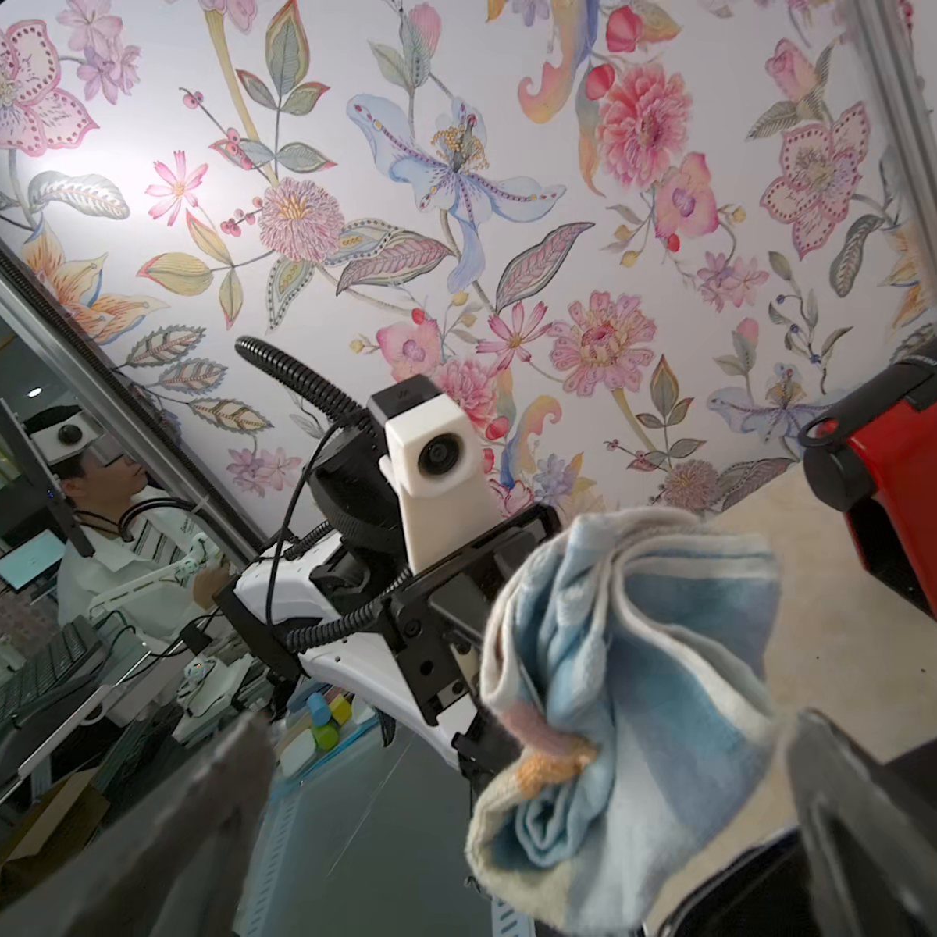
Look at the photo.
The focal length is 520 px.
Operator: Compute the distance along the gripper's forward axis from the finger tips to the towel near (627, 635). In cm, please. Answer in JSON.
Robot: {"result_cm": 5.0}
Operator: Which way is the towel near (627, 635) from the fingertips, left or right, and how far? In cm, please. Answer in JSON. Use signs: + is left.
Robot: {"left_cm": -2.7}
